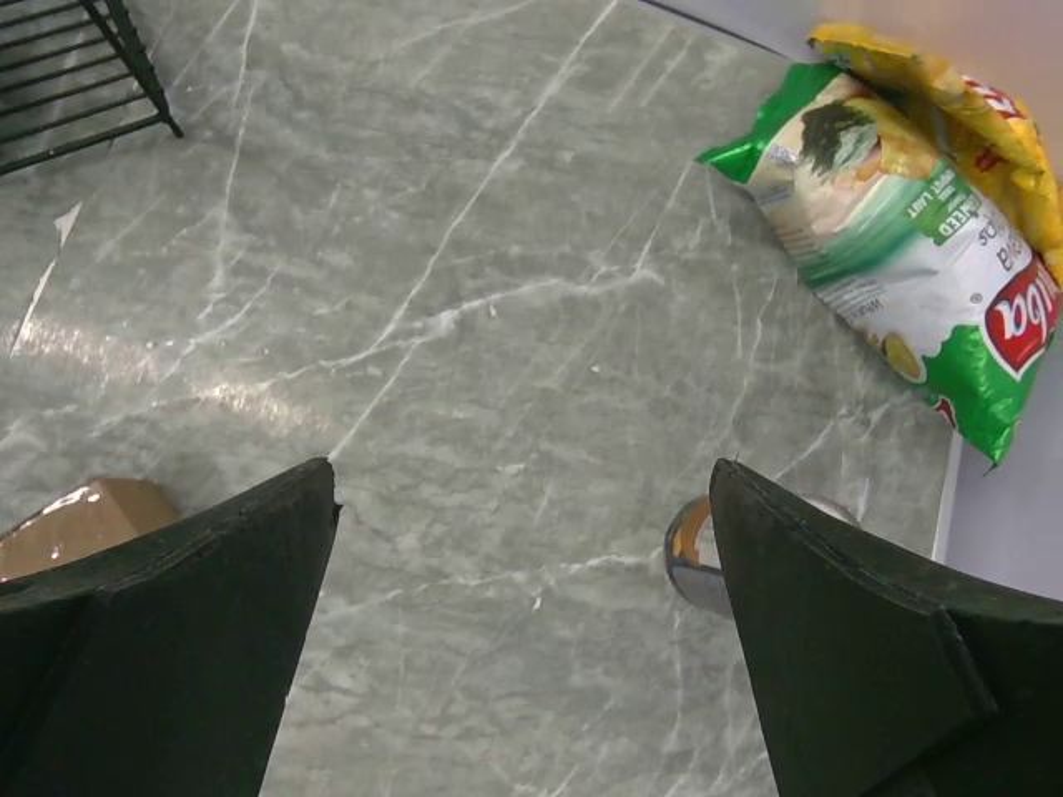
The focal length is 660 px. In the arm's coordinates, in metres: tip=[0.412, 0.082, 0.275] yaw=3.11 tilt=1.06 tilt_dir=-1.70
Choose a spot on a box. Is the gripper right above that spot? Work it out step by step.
Box: pixel (105, 513)
Going straight down, the gripper lands at: (471, 499)
Error right in the image ≈ -0.180 m
Error up in the image ≈ -0.009 m
Image right, in the arm's axes = (cos(yaw), sin(yaw)) = (cos(3.11), sin(3.11)) = (-1.000, 0.032)
Image up, in the arm's axes = (-sin(yaw), cos(yaw)) = (-0.032, -1.000)
Move = error right × image right + error up × image up = -0.180 × (-1.000, 0.032) + (-0.009) × (-0.032, -1.000) = (0.180, 0.003) m
New position = tip + move = (0.412, 0.082) + (0.180, 0.003) = (0.592, 0.085) m
Length of the move = √(0.180² + 0.003²) = 0.180 m
Lined up (within 0.02 m)? 0.180 ≥ 0.02, so no
